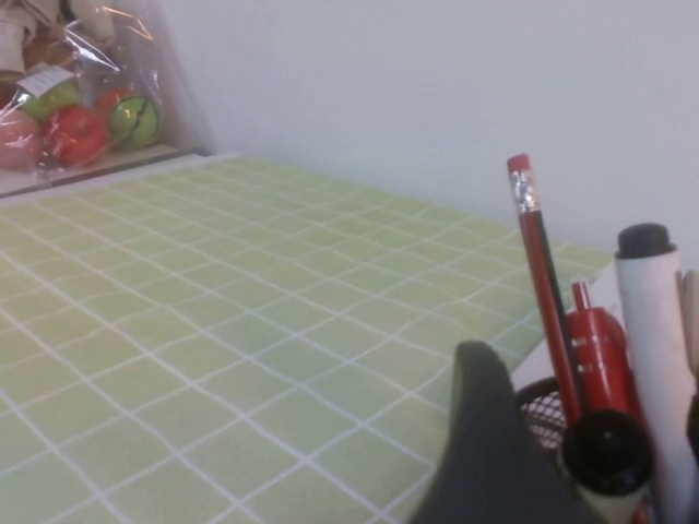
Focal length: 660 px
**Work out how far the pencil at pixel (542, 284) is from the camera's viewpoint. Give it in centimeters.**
19.6 centimetres.

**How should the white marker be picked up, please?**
Grip it gently by its white barrel below the black cap and lift it straight up, clear of its neighbours.

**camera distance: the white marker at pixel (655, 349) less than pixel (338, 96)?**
yes

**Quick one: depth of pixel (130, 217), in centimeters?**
62.3 centimetres or so.

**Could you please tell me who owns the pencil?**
The photo can't show that.

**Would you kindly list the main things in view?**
Pencil, marker, red pen-like item, mesh holder, checked surface, bagged toy-like fruit.

